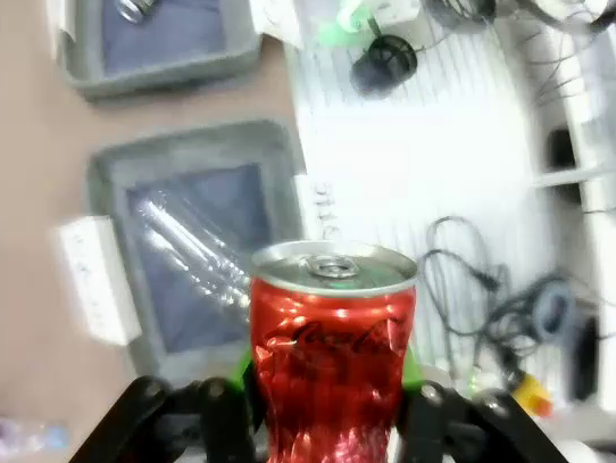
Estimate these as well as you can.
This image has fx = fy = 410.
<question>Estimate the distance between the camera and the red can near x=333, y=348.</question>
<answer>The distance from the camera to the red can near x=333, y=348 is 10.7 centimeters.</answer>
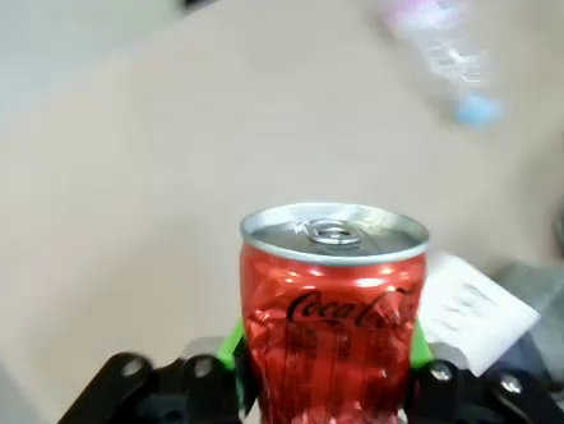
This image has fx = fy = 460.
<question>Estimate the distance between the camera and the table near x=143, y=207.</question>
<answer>The distance from the camera to the table near x=143, y=207 is 33.8 centimeters.</answer>
